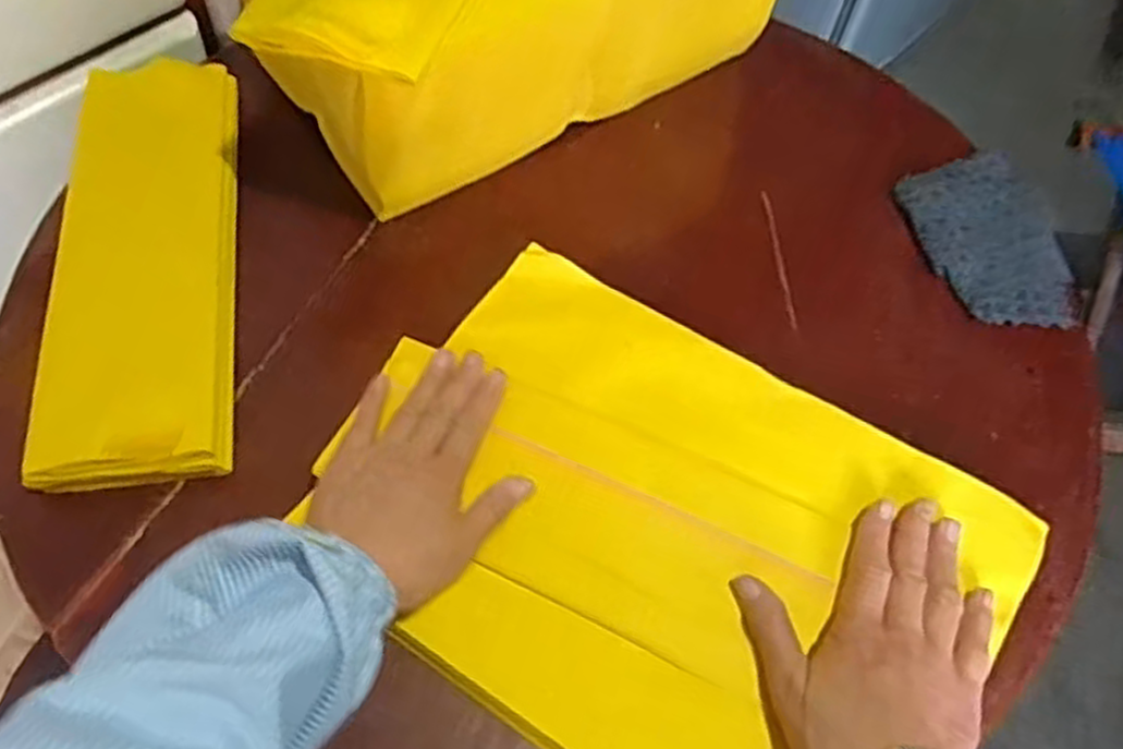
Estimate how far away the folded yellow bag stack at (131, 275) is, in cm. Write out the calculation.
Edge pixels: (137, 67), (129, 486)
Physical span ≈ 29.3 cm
Span in the image = sqrt((137 - 129)^2 + (486 - 67)^2) = 419 px
Focal length ≈ 840 px
Depth = focal length * physical span / span in the image = 840 * 29.3 / 419 = 58.7 cm
